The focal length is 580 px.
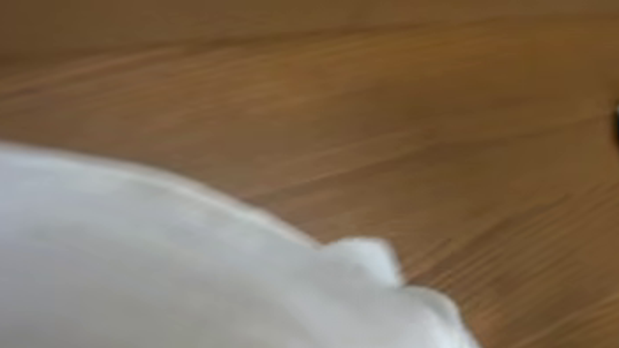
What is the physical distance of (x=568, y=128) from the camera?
70.0cm

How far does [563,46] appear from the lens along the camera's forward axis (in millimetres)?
784

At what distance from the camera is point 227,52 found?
572 millimetres

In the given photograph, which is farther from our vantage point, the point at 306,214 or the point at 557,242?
the point at 557,242

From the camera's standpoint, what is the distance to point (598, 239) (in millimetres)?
623

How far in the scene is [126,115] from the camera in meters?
0.50

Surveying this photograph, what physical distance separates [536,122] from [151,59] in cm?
44.1

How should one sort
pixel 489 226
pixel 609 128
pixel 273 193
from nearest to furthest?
pixel 273 193, pixel 489 226, pixel 609 128

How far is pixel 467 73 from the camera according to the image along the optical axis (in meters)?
0.68

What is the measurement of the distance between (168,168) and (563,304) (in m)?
0.41

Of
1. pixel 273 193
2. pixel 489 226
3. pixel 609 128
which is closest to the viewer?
pixel 273 193

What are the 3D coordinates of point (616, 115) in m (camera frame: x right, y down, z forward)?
(0.425, -0.083, 0.752)

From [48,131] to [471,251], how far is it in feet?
1.25

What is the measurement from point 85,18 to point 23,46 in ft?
0.17

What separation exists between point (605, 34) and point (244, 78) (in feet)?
1.96

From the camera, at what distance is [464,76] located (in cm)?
67.6

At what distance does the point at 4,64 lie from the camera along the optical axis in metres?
0.49

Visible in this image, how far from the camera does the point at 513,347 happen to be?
513 millimetres

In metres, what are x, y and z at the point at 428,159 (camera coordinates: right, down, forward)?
(0.125, -0.015, 0.592)

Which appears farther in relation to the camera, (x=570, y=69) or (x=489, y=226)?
(x=570, y=69)

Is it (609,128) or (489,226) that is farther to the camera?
(609,128)

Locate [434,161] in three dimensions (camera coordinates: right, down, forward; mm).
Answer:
(131, -13, 594)

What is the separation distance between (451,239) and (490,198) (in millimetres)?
78
